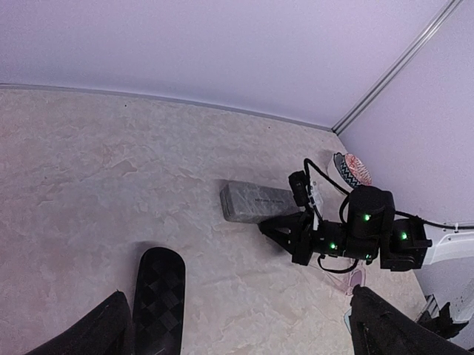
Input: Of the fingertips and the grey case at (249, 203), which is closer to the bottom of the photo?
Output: the fingertips
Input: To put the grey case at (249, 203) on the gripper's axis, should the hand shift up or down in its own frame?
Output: down
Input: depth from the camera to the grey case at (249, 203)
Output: 46.4 cm
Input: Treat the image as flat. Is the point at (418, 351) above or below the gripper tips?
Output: below
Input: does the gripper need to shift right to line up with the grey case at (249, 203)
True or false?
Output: true
